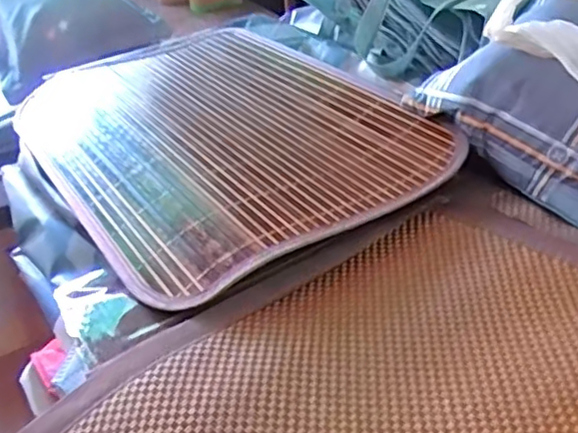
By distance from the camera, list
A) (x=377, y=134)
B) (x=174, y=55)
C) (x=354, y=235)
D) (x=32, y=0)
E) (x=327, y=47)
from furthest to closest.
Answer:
(x=32, y=0) > (x=174, y=55) > (x=327, y=47) > (x=377, y=134) > (x=354, y=235)

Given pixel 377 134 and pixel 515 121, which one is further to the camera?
pixel 377 134

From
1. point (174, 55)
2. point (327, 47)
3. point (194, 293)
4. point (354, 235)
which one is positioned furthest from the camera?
point (174, 55)

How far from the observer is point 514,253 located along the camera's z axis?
1.868 feet

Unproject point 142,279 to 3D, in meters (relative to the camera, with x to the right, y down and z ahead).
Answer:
(-0.136, 0.059, 0.571)

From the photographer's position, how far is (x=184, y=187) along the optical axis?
2.147 feet

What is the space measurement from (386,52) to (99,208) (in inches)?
18.26

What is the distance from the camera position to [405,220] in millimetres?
632

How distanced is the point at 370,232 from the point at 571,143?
0.220 m

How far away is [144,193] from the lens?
0.682 metres

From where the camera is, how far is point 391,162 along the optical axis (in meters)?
0.689

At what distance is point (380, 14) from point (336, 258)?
0.444 metres

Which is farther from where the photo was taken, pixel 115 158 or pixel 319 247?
pixel 115 158

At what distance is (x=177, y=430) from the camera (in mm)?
422

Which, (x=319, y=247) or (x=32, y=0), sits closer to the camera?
(x=319, y=247)

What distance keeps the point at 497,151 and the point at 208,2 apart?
206.0cm

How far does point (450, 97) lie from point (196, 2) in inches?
79.94

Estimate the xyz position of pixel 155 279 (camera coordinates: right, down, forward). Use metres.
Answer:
(-0.122, 0.058, 0.564)

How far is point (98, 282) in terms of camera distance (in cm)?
62.3

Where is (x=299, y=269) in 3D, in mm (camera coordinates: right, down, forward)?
(10, 49, 562)

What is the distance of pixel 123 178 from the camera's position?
71.2 centimetres

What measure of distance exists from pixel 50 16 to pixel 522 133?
1244 mm

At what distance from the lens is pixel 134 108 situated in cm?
87.4
